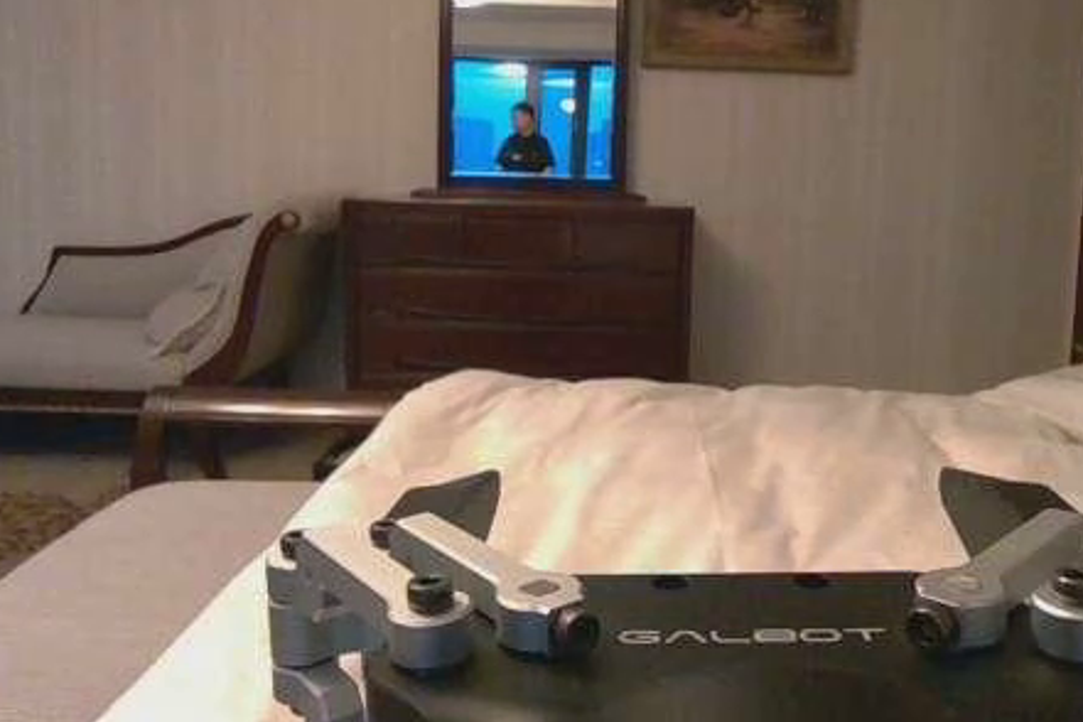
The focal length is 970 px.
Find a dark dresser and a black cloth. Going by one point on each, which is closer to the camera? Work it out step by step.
Dark dresser: at (553, 286), depth ≈ 317.0 cm
Black cloth: at (526, 155), depth ≈ 355.7 cm
Depths: 317.0 < 355.7
Closer to the camera: dark dresser
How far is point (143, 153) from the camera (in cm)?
345.3
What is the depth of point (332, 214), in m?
3.085
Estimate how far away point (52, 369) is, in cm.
284.6
